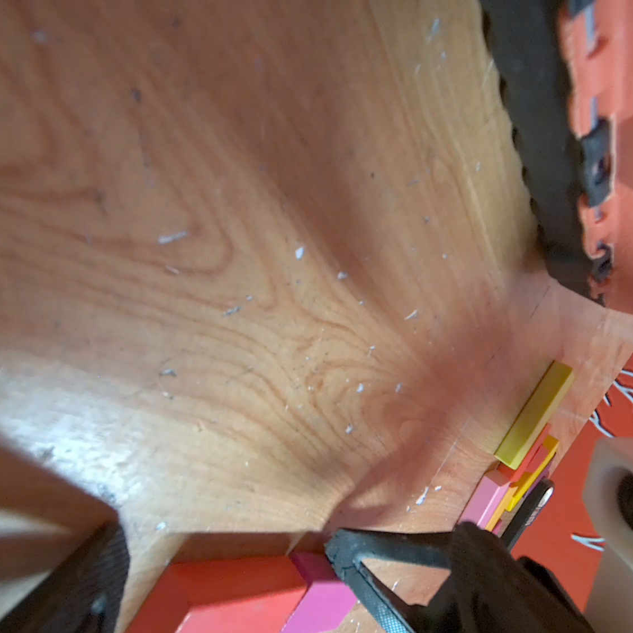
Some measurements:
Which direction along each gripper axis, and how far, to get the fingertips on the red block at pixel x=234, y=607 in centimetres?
1.5 cm left, 4.0 cm down, 0.6 cm forward
